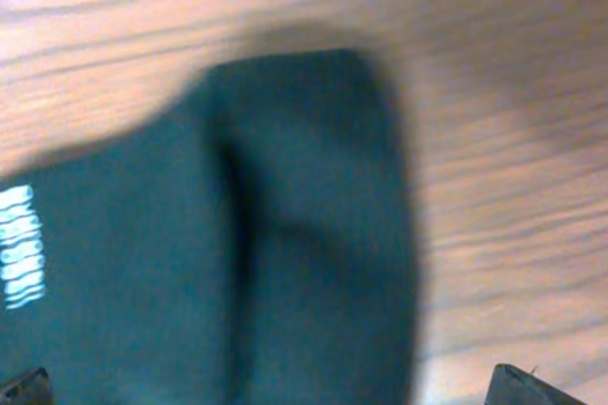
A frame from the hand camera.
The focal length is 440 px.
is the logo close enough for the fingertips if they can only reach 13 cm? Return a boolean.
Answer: False
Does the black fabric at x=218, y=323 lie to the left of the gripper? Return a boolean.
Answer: True
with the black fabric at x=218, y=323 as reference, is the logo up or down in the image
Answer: Up
